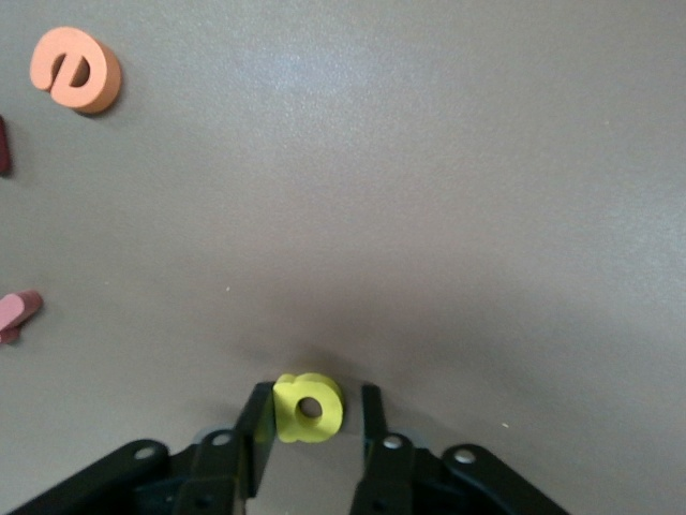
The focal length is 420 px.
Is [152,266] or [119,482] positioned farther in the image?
[152,266]

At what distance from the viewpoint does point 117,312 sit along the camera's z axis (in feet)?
0.52

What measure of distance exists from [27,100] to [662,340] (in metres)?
0.24

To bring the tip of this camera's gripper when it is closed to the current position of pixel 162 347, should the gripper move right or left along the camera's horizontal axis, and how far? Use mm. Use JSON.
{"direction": "left", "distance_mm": 60}

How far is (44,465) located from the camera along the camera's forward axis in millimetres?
168

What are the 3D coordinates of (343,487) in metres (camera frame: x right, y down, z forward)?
(-0.001, 0.090, 0.163)

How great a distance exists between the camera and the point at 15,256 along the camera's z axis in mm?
157

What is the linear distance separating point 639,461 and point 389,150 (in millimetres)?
148

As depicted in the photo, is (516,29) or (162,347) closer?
(516,29)

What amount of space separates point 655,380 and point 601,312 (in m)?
0.03

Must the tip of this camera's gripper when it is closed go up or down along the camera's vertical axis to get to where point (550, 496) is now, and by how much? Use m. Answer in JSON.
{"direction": "down", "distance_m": 0.031}

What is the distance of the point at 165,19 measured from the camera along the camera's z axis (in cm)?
14.2

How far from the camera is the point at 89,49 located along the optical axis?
0.14 metres

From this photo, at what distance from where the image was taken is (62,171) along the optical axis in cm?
15.1

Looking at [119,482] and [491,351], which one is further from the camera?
[491,351]

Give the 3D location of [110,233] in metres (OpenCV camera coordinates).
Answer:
(-0.087, -0.010, 0.154)

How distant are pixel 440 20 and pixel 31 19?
142mm

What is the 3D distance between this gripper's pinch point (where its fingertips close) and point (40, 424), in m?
0.11

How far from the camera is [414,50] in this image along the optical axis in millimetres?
139

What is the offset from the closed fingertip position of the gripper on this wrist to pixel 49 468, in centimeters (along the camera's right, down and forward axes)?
(-11.0, 2.6, 0.5)

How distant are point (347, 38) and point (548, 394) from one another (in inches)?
5.75

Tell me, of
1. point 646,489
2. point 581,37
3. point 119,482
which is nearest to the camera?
point 119,482

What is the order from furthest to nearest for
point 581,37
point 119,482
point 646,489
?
point 646,489
point 581,37
point 119,482

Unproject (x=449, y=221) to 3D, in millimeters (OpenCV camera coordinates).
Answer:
(37, -13, 146)

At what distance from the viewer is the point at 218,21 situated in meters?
0.14

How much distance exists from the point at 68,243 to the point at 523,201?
168 millimetres

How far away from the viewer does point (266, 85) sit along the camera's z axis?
0.470 ft
